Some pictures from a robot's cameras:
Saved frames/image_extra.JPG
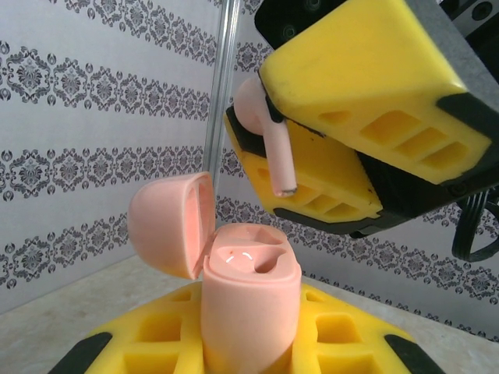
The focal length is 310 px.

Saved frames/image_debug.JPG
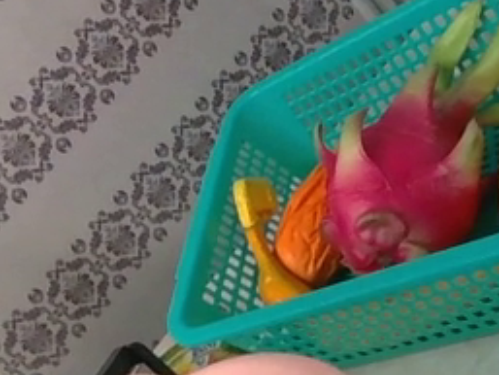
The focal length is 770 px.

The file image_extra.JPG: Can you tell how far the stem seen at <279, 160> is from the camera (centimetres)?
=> 7.1 cm, roughly.
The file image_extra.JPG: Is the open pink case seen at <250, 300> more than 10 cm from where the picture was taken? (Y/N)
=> N.
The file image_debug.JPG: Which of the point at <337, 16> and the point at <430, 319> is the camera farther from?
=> The point at <337, 16>, it's more distant.
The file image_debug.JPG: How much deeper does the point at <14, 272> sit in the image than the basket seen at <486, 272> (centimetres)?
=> Roughly 25.7 cm farther from the camera.
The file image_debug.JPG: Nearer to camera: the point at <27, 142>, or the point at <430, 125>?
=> The point at <430, 125> is closer.
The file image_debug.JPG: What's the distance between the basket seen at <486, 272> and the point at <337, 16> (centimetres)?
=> Straight line: 43.6 cm.
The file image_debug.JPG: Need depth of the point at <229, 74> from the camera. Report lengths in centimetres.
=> Roughly 74.7 cm.
